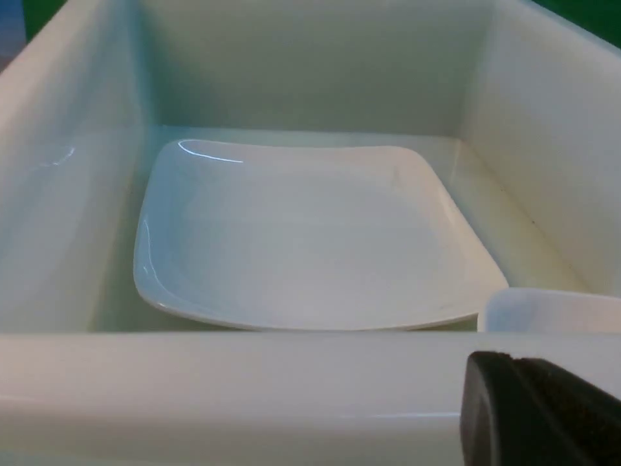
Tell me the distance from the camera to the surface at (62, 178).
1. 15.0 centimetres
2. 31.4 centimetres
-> 2
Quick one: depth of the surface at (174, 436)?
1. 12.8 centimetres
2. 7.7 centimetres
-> 1
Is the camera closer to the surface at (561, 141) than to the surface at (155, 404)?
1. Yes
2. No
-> 2
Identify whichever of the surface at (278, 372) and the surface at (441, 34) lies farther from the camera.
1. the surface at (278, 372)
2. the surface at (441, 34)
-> 2
